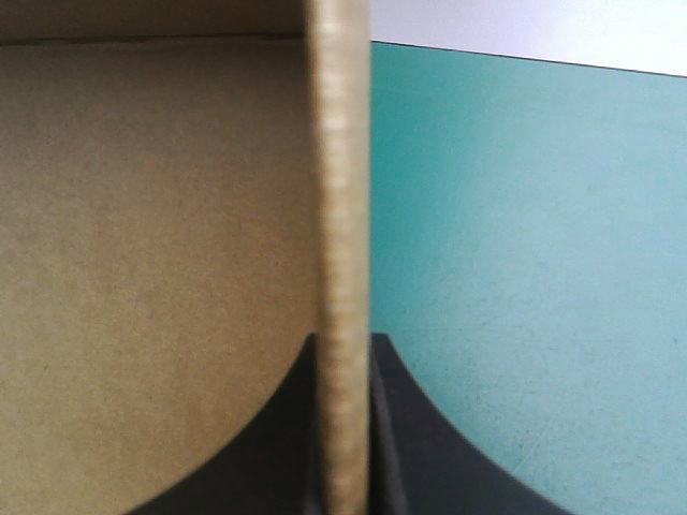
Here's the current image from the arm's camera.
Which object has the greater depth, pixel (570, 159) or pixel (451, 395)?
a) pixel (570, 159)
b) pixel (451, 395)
a)
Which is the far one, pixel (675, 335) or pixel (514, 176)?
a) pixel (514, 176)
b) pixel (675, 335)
a)
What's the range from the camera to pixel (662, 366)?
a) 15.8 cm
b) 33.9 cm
b)
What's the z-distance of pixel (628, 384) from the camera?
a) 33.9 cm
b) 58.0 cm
a)
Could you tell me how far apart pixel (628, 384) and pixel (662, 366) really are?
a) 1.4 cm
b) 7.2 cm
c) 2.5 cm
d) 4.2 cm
c)
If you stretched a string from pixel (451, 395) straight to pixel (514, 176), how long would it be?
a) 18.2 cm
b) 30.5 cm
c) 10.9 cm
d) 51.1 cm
a)
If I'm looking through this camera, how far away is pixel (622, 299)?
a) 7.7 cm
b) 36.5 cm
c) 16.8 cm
b)
